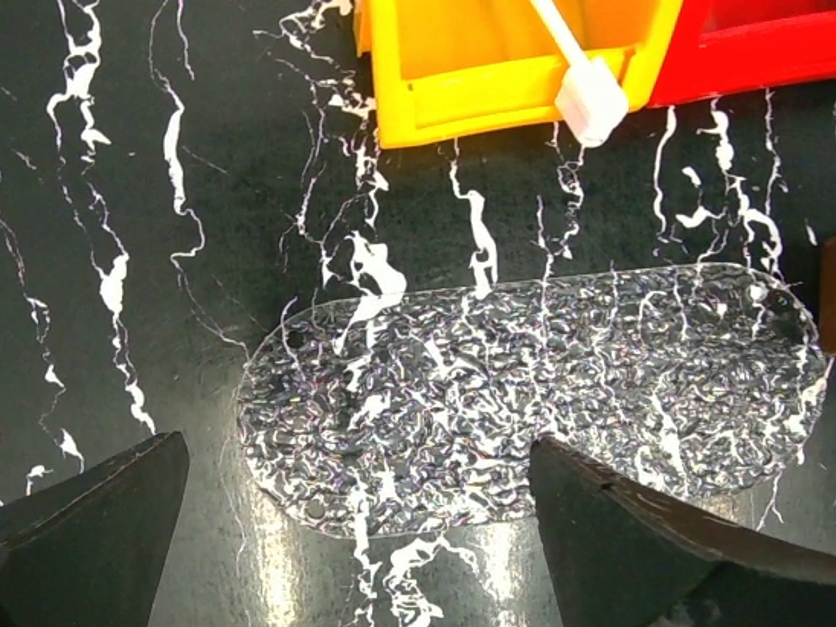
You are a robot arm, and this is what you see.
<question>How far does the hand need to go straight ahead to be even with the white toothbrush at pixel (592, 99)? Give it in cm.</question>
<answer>15</answer>
